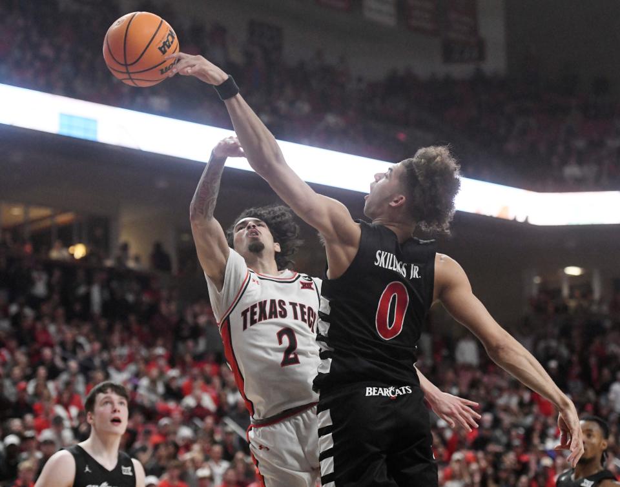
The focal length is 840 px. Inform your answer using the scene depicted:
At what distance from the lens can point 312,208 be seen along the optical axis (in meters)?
3.25

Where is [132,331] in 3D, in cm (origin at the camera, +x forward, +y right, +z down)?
(1555, -330, 163)

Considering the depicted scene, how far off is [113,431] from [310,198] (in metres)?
2.42

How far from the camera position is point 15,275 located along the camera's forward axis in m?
15.1

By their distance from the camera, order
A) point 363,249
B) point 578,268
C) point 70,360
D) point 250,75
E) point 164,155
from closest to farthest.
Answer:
point 363,249, point 70,360, point 164,155, point 250,75, point 578,268

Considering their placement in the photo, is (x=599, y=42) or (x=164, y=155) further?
(x=599, y=42)

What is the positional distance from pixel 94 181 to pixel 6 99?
4.94 meters

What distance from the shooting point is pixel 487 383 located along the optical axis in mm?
17281

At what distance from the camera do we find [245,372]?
4383 mm

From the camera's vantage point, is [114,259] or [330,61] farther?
[330,61]

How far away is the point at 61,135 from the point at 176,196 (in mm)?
4846

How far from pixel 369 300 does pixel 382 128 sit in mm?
19183

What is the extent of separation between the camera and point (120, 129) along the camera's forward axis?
16203 mm

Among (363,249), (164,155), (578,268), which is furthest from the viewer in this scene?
(578,268)

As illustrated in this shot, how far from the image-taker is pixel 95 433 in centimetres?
494

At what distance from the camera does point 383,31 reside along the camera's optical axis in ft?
90.8

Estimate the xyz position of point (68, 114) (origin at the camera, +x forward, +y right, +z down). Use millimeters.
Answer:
(15594, -4481, -2399)

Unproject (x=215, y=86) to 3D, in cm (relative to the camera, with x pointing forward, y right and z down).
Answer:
(339, -38, -64)

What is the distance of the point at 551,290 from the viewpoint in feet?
84.2

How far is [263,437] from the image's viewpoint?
14.2 feet

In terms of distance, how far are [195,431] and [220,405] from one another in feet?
2.49

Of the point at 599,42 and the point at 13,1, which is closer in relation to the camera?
the point at 13,1

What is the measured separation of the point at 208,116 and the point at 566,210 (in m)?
10.4
